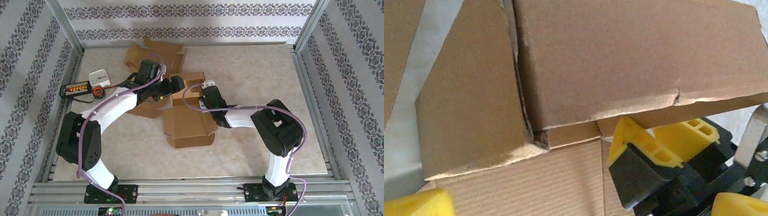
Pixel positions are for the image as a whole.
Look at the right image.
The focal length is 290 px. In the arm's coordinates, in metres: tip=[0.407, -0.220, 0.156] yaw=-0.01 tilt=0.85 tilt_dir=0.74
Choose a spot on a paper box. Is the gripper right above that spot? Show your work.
Paper box: at (630, 45)
Where the gripper would land: (452, 161)
Error right in the image ≈ 0.006 m
Error up in the image ≈ 0.051 m
Image right, in the arm's axes = (cos(yaw), sin(yaw)) = (cos(-0.01), sin(-0.01)) = (1.000, -0.010)
Image up, in the arm's axes = (-sin(yaw), cos(yaw)) = (0.010, 1.000)
Move = error right * image right + error up * image up = 0.006 * (1.000, -0.010) + 0.051 * (0.010, 1.000) = (0.007, 0.051) m
New position = tip + move = (0.407, -0.220) + (0.007, 0.051) = (0.414, -0.169) m
Distance to move = sqrt(0.007^2 + 0.051^2) = 0.051 m
Lined up (within 0.02 m)? 0.051 >= 0.02, so no
